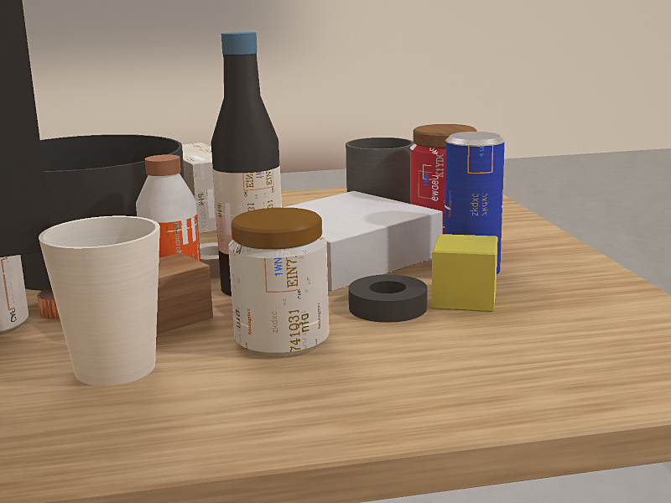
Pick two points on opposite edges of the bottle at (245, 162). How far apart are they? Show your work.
Real size ~ 5.8 cm
Opposite edges: (212, 165), (278, 160)
Size in pixels = sqrt((278 - 212)**2 + (165 - 160)**2) = 66 px
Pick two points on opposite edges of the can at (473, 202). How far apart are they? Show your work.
Real size ~ 5.2 cm
Opposite edges: (445, 202), (502, 204)
Size in pixels = sqrt((502 - 445)**2 + (204 - 202)**2) = 57 px
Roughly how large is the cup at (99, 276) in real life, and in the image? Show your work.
Real size ~ 12.5 cm
Opposite edges: (99, 217), (99, 385)
Size in pixels = 385 - 217 = 168 px
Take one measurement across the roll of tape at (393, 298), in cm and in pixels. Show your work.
Real size ~ 6.5 cm
Opposite edges: (349, 298), (426, 298)
Size in pixels = 426 - 349 = 77 px
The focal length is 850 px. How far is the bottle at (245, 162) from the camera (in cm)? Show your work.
Depth = focal length * real size / size in pixels = 850 * 5.8 / 66 = 74.7 cm
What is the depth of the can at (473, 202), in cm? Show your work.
Depth = focal length * real size / size in pixels = 850 * 5.2 / 57 = 77.5 cm
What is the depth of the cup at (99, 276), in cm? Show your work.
Depth = focal length * real size / size in pixels = 850 * 12.5 / 168 = 63.2 cm
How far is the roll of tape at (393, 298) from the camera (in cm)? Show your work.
Depth = focal length * real size / size in pixels = 850 * 6.5 / 77 = 71.8 cm
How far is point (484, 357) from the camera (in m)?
0.635
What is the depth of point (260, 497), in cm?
49.6
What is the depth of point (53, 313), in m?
0.730
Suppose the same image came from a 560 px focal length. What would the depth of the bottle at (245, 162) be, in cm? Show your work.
Depth = focal length * real size / size in pixels = 560 * 5.8 / 66 = 49.2 cm
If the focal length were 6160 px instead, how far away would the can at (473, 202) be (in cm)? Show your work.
Depth = focal length * real size / size in pixels = 6160 * 5.2 / 57 = 562.0 cm
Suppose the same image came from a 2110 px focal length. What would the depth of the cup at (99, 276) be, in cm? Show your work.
Depth = focal length * real size / size in pixels = 2110 * 12.5 / 168 = 157.0 cm
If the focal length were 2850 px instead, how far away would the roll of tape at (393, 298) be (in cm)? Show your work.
Depth = focal length * real size / size in pixels = 2850 * 6.5 / 77 = 240.6 cm
